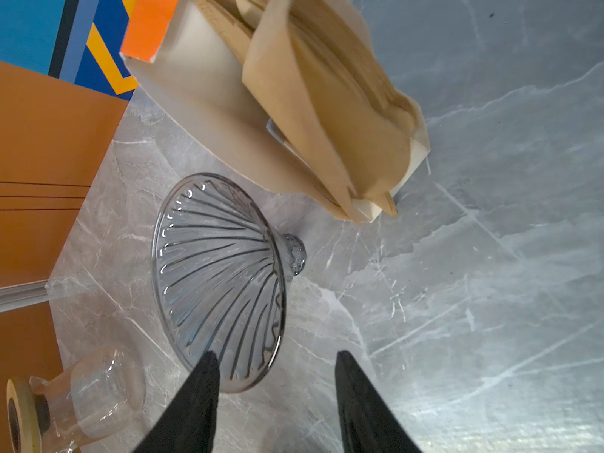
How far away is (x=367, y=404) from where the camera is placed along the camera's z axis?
71 mm

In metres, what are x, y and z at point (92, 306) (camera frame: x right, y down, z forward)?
(-0.388, 0.138, 0.441)

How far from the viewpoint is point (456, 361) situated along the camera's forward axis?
154mm

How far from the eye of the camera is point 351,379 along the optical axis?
80 millimetres

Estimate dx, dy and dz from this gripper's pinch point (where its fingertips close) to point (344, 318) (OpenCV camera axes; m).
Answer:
(0.039, 0.014, 0.092)

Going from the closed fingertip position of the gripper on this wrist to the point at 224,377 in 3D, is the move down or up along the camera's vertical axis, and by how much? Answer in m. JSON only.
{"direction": "down", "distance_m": 0.029}

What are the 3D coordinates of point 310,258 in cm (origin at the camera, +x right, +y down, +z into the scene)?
(0.5, 2.3, 19.8)

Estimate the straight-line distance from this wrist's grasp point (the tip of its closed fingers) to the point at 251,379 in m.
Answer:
0.038

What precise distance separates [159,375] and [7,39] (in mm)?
400

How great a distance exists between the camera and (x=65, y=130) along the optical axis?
0.343 metres

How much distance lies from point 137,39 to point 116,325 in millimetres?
432

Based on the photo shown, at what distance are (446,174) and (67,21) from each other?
15.58 inches

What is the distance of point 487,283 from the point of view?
0.472 ft

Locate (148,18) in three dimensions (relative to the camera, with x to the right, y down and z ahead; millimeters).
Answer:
(-65, -82, 100)

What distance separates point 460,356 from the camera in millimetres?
153

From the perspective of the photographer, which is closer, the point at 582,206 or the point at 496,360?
the point at 582,206

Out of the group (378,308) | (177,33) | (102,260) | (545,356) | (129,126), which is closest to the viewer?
(177,33)

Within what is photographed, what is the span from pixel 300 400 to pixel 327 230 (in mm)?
133

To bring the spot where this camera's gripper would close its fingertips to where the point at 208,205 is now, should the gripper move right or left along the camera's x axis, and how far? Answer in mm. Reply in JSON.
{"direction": "left", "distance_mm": 51}

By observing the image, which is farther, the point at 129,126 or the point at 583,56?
the point at 129,126

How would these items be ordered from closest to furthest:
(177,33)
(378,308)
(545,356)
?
(177,33) < (545,356) < (378,308)

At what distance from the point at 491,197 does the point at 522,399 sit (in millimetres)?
96

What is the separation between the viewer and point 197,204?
0.156 metres

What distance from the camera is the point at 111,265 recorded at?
1.270 feet

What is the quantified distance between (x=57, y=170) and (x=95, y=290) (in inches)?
7.99

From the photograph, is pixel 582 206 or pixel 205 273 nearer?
pixel 582 206

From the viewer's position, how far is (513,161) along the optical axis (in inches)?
5.30
